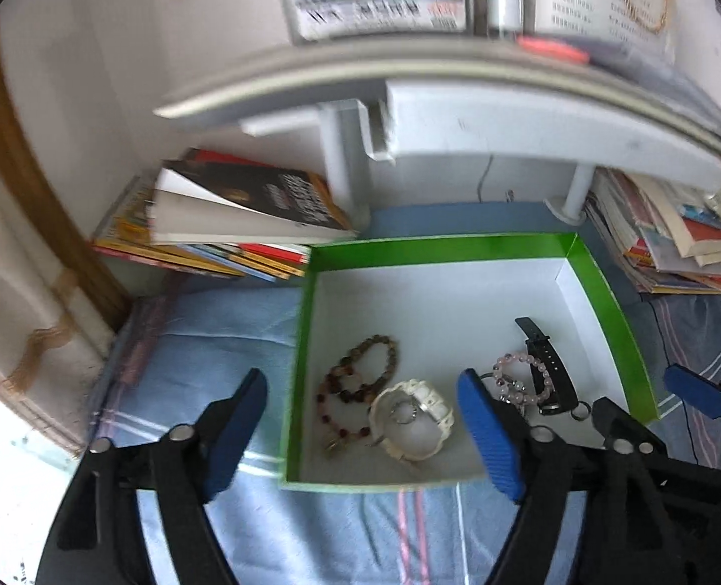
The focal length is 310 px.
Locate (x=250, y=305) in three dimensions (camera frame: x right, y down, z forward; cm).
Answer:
(-12.3, 1.5, 33.1)

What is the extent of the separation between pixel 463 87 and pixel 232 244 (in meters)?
0.284

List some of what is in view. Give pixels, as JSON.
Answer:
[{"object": "white bracelet", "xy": [423, 417]}]

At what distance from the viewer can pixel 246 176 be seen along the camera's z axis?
33.4cm

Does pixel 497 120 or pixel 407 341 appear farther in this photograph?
pixel 407 341

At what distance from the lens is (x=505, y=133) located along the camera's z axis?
0.320ft

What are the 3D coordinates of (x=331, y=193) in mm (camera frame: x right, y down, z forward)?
(-36, -122, 367)

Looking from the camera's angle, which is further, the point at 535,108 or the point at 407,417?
the point at 407,417

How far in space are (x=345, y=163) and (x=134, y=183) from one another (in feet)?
1.033

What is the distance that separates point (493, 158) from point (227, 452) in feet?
1.537

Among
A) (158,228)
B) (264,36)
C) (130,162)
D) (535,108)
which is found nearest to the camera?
(535,108)

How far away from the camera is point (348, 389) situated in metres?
0.257

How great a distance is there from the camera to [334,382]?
0.845 feet

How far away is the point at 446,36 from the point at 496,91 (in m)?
0.120

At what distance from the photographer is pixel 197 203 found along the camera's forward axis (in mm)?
251

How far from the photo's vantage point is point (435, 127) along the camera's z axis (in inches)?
3.89

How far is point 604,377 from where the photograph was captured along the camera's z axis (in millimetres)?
213

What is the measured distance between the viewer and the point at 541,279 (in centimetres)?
30.2
